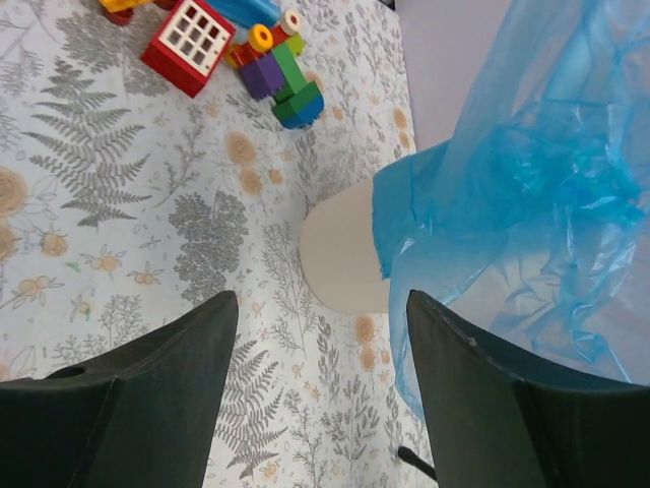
the spot at pixel (142,206) camera range: 38.2 centimetres.
dist the spot at pixel (142,206) to the spot at pixel (359,321): 31.1 centimetres.
camera distance difference the spot at pixel (234,60) vs the spot at pixel (87,449): 41.6 centimetres.
the spot at pixel (359,321) z-depth: 54.9 centimetres.
depth of the spot at pixel (222,231): 43.5 centimetres.
the spot at pixel (222,231) → the spot at pixel (87,449) length: 38.5 centimetres.
